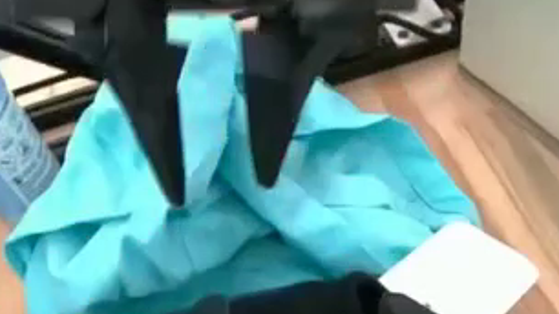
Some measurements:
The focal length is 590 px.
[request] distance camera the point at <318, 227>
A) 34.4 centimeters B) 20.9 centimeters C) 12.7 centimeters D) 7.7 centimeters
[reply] A
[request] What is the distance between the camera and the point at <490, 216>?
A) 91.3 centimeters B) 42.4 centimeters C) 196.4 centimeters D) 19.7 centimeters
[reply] B
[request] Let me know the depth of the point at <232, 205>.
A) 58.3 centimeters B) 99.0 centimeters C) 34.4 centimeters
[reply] C
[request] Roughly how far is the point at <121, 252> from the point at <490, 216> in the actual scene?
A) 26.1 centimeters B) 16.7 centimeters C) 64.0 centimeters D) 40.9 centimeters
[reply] A
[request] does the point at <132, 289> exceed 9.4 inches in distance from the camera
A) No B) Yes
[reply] B
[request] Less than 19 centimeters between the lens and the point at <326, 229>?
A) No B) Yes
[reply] A
